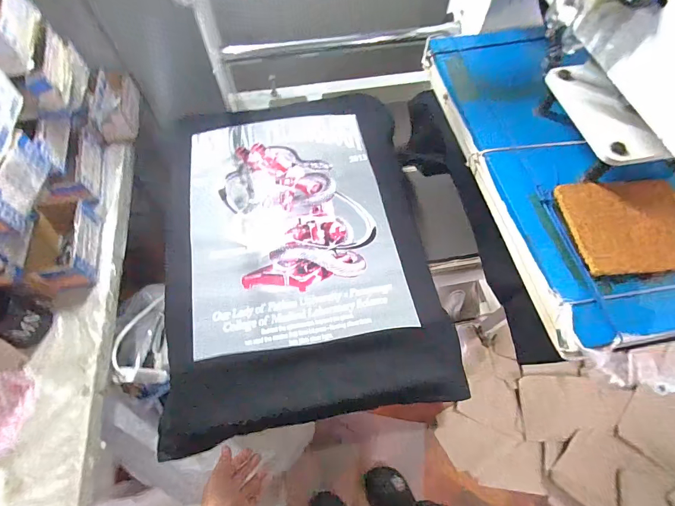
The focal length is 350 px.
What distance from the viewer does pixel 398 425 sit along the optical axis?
127.3cm

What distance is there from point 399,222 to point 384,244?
4.9 cm

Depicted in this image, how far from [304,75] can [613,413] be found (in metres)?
1.529

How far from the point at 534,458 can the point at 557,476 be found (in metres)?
0.086

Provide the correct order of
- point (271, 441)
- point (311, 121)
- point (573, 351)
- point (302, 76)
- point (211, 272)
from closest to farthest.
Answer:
1. point (573, 351)
2. point (211, 272)
3. point (311, 121)
4. point (271, 441)
5. point (302, 76)

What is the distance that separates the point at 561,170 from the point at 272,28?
76.9cm

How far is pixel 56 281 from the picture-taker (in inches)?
25.98

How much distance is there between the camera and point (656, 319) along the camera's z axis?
16.51 inches

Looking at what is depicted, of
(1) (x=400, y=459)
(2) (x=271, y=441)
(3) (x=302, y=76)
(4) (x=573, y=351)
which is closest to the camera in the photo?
(4) (x=573, y=351)

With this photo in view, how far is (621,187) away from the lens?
0.504 m

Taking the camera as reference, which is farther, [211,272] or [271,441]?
[271,441]

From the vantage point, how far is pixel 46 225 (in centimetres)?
70.3

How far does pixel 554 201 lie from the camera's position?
19.99 inches

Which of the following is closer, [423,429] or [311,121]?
[311,121]

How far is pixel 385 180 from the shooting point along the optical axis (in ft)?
2.104

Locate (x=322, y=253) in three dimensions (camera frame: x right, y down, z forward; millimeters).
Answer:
(-24, 1, 578)

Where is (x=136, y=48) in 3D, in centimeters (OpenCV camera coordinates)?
(-48.9, -49.6, 85.9)

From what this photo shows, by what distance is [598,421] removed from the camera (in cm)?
125.9

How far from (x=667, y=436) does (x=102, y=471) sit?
1.921 m

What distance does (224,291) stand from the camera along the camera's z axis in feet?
1.790

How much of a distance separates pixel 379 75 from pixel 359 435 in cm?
116.0

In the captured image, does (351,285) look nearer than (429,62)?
Yes

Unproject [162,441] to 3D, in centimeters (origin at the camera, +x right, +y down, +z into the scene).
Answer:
(-23.9, 25.8, 48.4)
